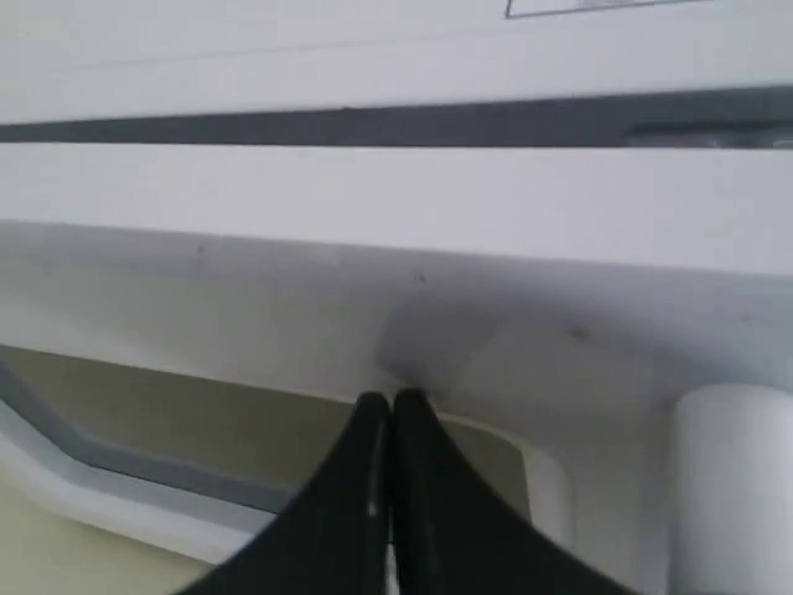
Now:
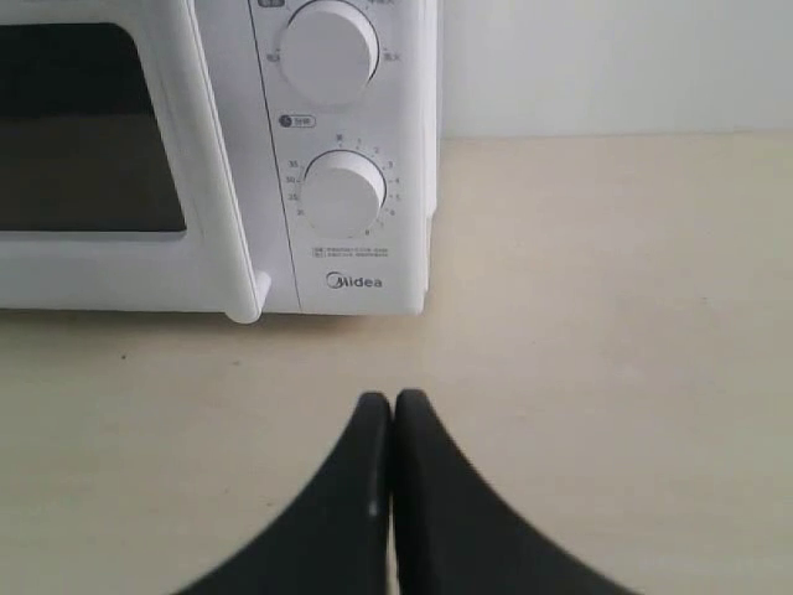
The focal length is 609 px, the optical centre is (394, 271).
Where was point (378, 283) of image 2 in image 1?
out of view
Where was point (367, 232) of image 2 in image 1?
out of view
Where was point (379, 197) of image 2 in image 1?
out of view
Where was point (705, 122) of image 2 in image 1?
out of view
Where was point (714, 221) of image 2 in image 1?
out of view
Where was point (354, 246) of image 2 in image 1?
out of view
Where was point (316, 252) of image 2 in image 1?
out of view
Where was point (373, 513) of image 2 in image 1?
on the gripper
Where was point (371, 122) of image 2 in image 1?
out of view
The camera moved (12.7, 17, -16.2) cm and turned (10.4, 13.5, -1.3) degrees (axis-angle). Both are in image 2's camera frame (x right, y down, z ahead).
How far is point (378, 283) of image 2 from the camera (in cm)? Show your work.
Match in image 1: out of view, so can't triangulate
Depth: about 37.2 cm
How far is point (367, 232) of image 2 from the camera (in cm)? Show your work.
Match in image 1: out of view, so can't triangulate
Depth: about 35.0 cm
